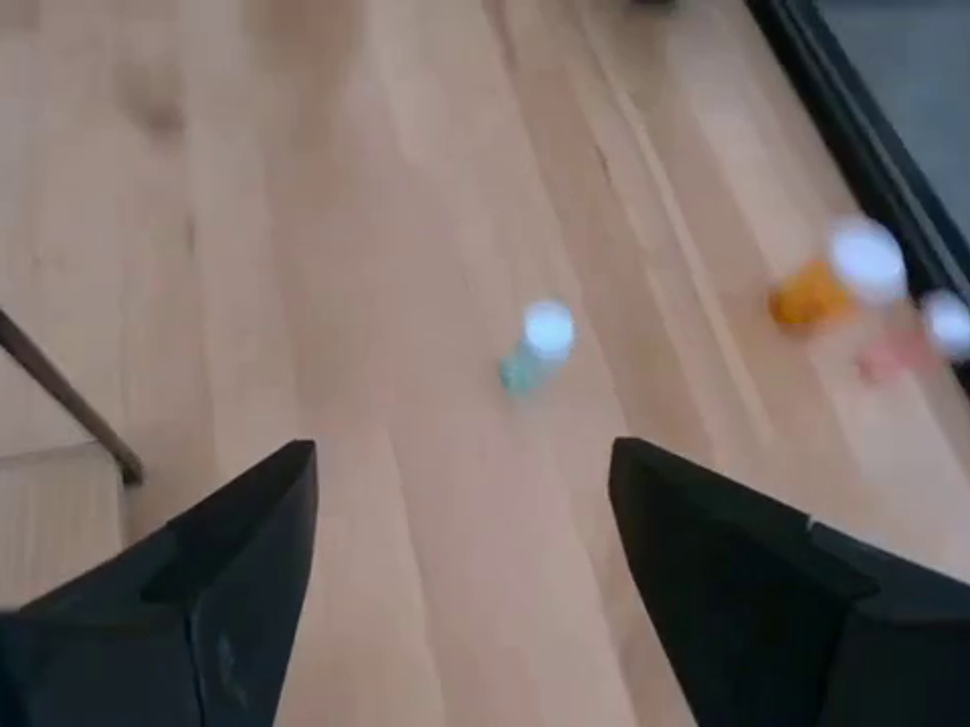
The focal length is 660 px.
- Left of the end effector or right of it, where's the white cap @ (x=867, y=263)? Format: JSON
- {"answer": "right"}
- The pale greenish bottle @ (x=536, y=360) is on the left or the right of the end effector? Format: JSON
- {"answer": "right"}
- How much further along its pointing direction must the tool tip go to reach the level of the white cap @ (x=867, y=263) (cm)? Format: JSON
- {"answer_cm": 27.9}
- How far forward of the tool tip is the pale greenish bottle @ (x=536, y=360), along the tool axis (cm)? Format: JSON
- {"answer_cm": 22.9}
